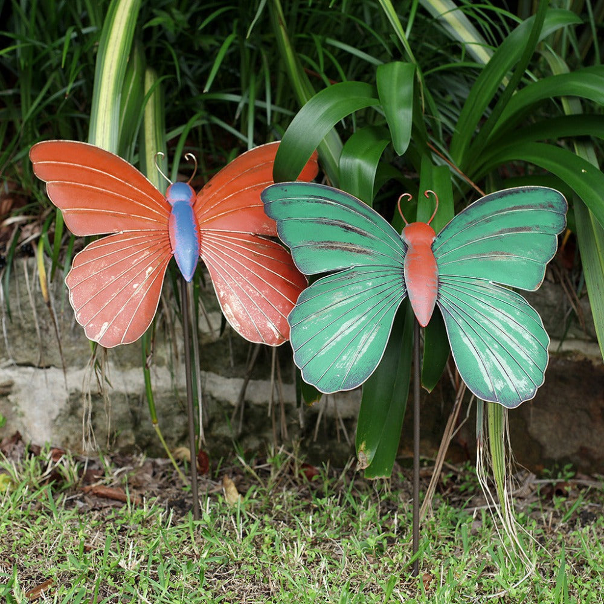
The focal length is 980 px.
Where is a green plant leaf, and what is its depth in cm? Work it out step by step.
Pixel: (386, 400)
Endpoints: (369, 477), (407, 301)
Size in the image = sqrt((407 - 369)**2 + (477 - 301)**2) = 180 px
Actual size ~ 22.7 cm
Depth = focal length * actual size / size in the image = 980 * 22.7 / 180 = 123.6 cm
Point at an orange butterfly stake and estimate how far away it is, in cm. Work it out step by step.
Pixel: (165, 235)
Endpoints: (34, 172), (305, 278)
Size in the image = sqrt((305 - 34)**2 + (278 - 172)**2) = 291 px
Actual size ~ 36.1 cm
Depth = focal length * actual size / size in the image = 980 * 36.1 / 291 = 121.6 cm
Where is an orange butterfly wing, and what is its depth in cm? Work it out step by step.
Pixel: (113, 258)
Endpoints: (82, 142), (136, 338)
Size in the image = sqrt((136 - 82)**2 + (338 - 142)**2) = 203 px
Actual size ~ 24.9 cm
Depth = focal length * actual size / size in the image = 980 * 24.9 / 203 = 120.2 cm
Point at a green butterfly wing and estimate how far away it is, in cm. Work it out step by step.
Pixel: (488, 306)
Endpoints: (490, 400), (505, 190)
Size in the image = sqrt((505 - 490)**2 + (400 - 190)**2) = 211 px
Actual size ~ 24.9 cm
Depth = focal length * actual size / size in the image = 980 * 24.9 / 211 = 115.6 cm
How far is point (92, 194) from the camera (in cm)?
120.2
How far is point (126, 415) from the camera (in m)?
1.542
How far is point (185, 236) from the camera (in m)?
1.208
